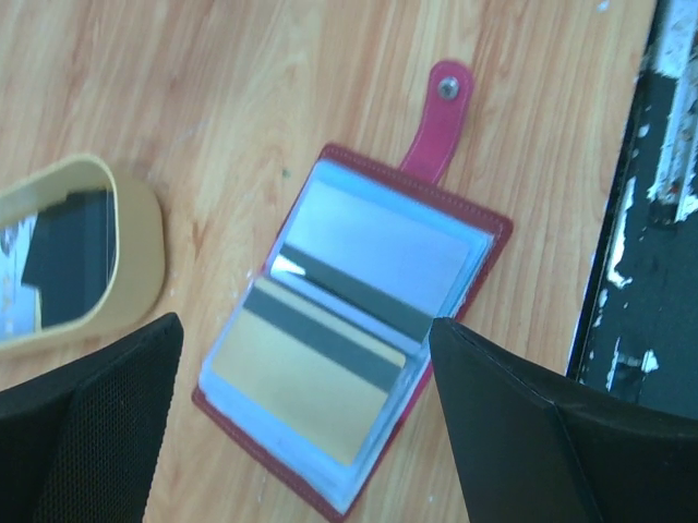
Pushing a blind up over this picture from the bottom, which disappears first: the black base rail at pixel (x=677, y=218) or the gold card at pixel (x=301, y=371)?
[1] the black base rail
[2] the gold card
[2]
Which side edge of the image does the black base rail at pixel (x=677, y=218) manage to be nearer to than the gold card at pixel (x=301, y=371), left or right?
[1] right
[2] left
[1]
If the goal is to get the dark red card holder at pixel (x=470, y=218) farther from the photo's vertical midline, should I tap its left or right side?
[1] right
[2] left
[2]
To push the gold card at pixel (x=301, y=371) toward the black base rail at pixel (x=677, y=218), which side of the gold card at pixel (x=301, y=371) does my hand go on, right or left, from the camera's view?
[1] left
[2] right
[1]
